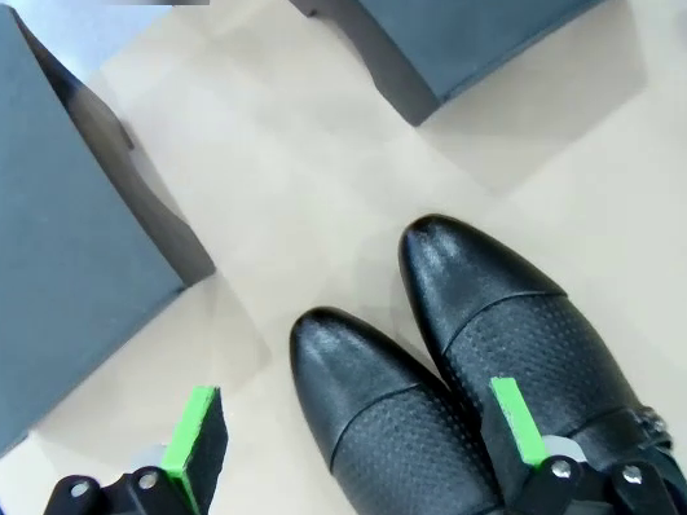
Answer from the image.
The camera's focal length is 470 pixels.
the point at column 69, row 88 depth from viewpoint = 252 mm
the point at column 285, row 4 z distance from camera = 319 mm
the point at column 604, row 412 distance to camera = 186 mm
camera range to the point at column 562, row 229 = 269 mm
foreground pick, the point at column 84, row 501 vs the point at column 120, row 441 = the point at column 84, row 501
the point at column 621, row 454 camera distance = 165 mm
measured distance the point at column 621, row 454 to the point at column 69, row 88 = 364 mm
